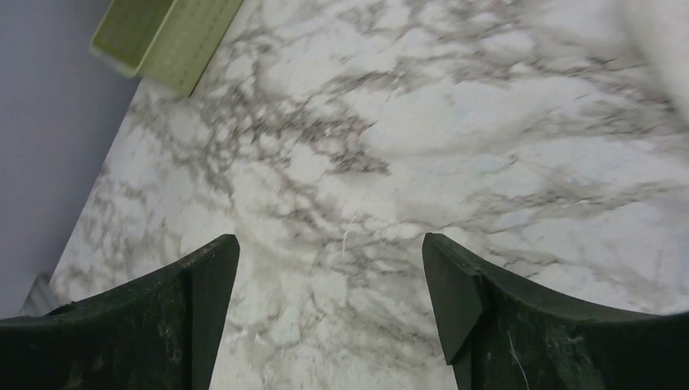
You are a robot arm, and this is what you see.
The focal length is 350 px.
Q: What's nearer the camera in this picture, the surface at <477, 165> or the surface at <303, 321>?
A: surface at <477, 165>
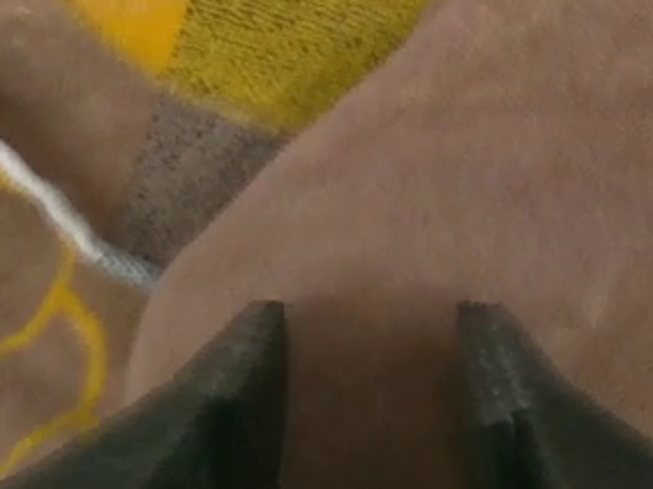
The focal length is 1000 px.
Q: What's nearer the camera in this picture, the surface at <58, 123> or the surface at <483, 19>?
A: surface at <483, 19>
